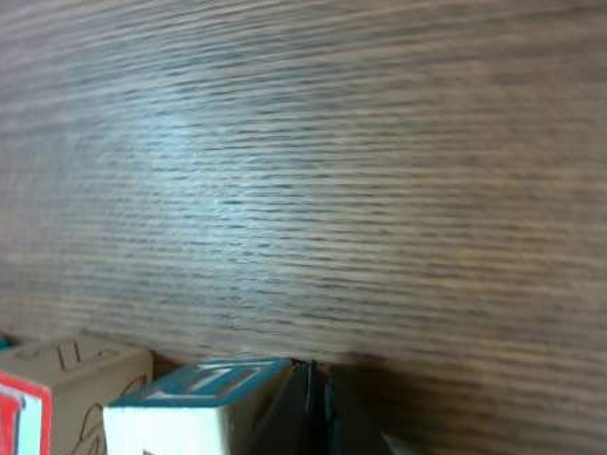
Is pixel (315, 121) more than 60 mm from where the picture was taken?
Yes.
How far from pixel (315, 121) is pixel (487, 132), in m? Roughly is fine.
Around 0.04 m.
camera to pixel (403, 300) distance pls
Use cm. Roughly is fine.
Around 10 cm.
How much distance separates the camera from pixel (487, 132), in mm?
Around 90 mm.
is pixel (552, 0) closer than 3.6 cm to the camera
No.
